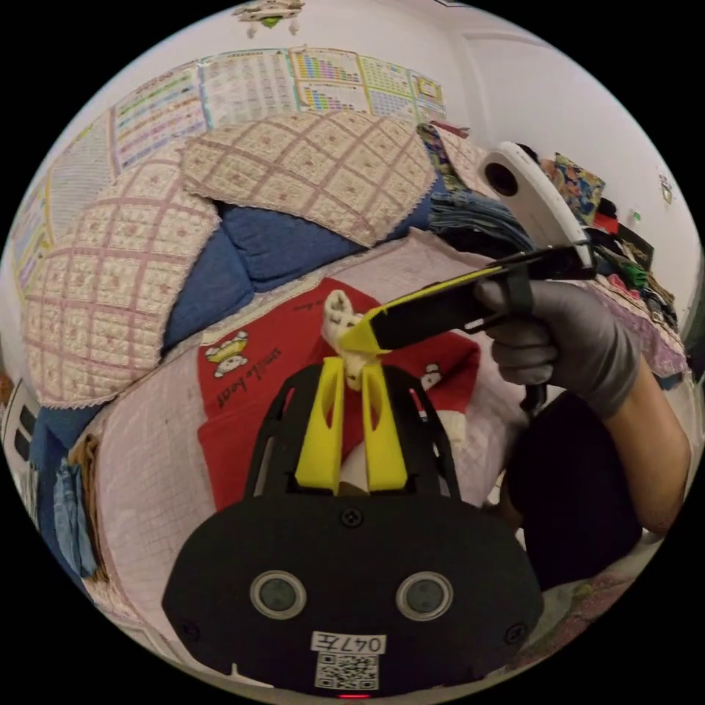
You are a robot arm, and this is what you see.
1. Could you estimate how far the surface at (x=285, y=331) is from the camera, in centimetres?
Approximately 45.2 cm.
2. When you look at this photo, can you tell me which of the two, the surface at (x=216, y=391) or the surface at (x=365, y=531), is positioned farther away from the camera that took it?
The surface at (x=216, y=391).
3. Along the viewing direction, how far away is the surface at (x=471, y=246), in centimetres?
Approximately 59.4 cm.
